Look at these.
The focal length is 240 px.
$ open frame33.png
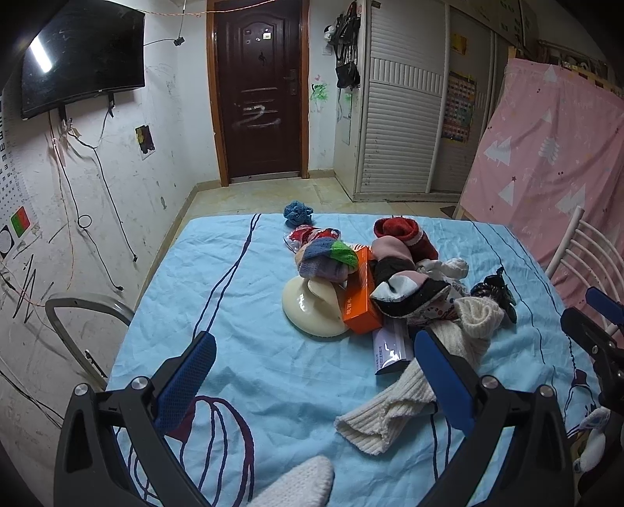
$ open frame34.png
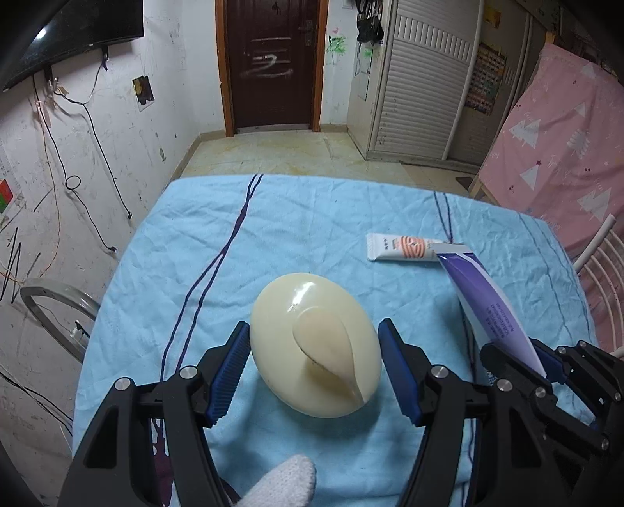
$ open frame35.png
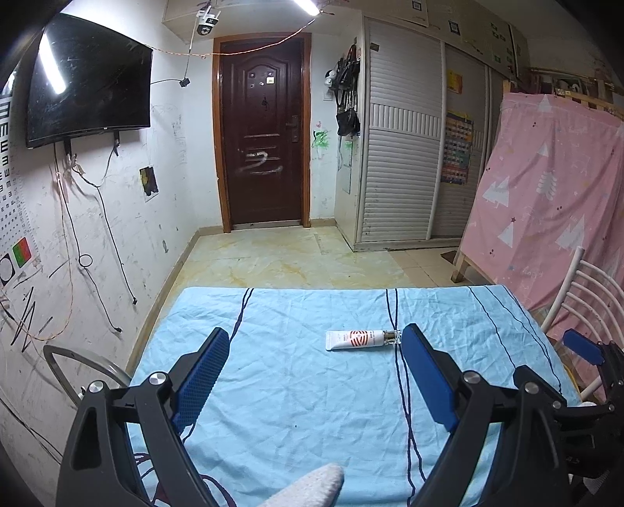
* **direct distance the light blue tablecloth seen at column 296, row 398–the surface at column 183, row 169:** 229.4 cm
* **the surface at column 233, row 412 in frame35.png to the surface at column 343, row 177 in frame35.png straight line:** 211.5 cm
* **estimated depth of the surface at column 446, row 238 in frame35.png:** 215.8 cm
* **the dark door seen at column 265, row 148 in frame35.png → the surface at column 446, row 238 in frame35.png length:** 200.3 cm
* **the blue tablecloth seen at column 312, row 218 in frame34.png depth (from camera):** 21.3 cm
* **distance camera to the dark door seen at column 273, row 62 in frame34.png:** 150.7 cm
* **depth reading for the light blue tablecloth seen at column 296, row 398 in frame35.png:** 21.0 cm
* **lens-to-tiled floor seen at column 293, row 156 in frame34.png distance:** 174.4 cm
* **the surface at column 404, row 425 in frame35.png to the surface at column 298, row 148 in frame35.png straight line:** 234.6 cm
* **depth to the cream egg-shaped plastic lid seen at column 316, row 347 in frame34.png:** 9.0 cm
